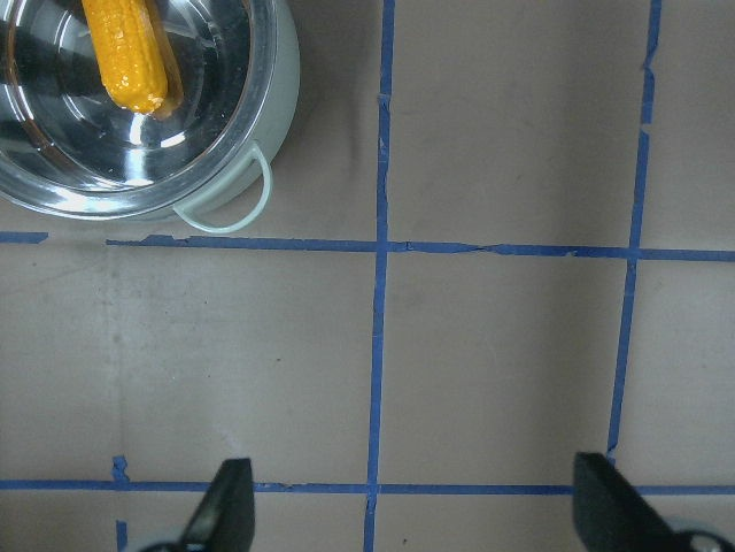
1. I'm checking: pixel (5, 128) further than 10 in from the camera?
yep
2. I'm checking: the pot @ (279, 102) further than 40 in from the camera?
nope
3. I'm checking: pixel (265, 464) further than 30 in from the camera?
nope
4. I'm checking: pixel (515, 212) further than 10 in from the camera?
yep
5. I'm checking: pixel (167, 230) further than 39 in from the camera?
nope
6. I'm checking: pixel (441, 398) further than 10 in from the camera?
yep
